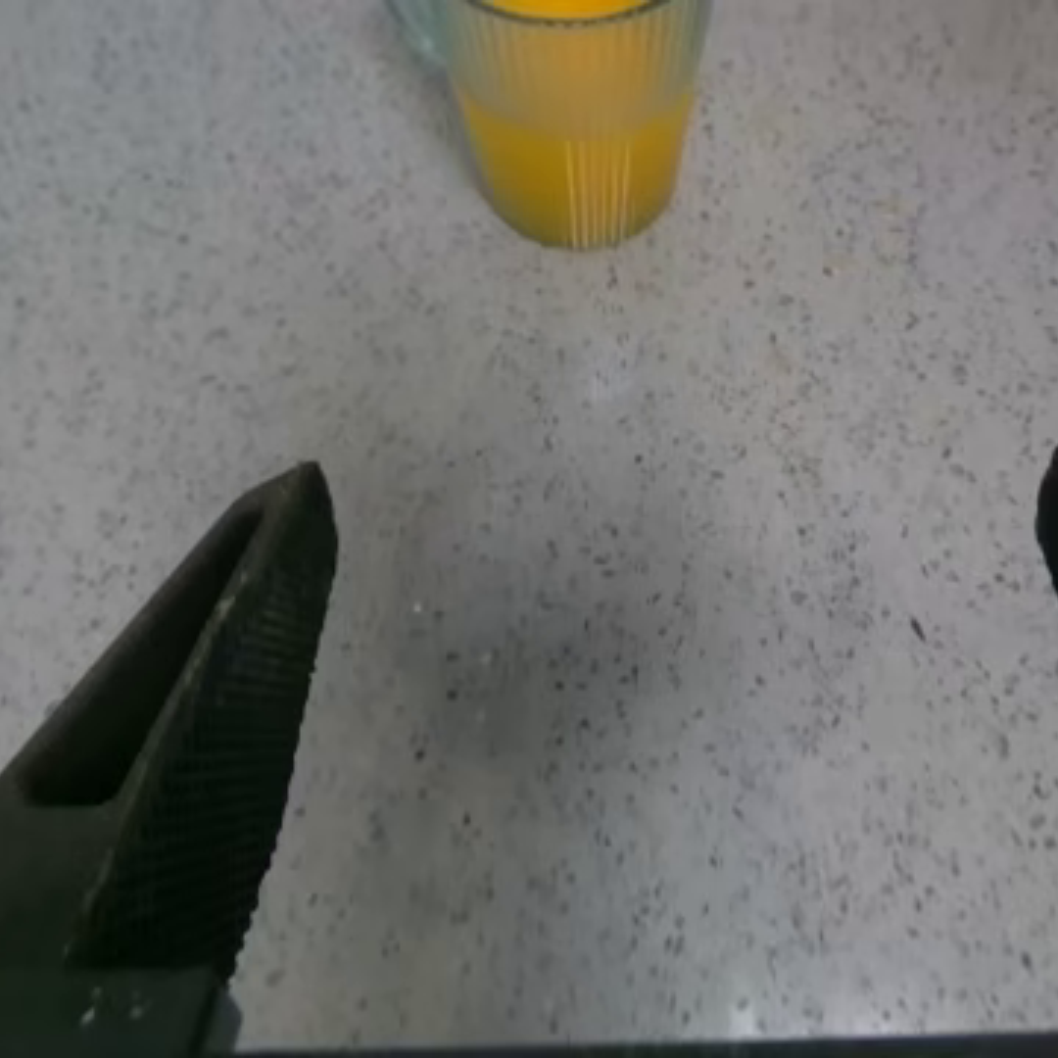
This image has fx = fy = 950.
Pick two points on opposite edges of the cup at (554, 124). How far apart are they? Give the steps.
True size ~ 6.7 cm
Edges: (465, 124), (686, 124)
Size in the image = 686 - 465 = 221 px
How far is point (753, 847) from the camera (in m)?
0.275
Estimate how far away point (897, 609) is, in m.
0.296
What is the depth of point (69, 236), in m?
0.338
